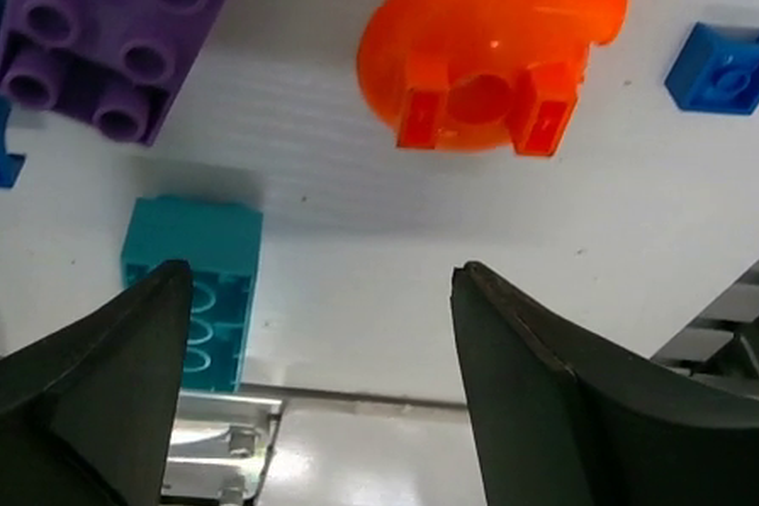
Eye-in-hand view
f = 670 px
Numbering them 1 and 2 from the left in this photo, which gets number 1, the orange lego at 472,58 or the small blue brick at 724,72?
the orange lego

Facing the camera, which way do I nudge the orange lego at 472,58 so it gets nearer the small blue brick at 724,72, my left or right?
left

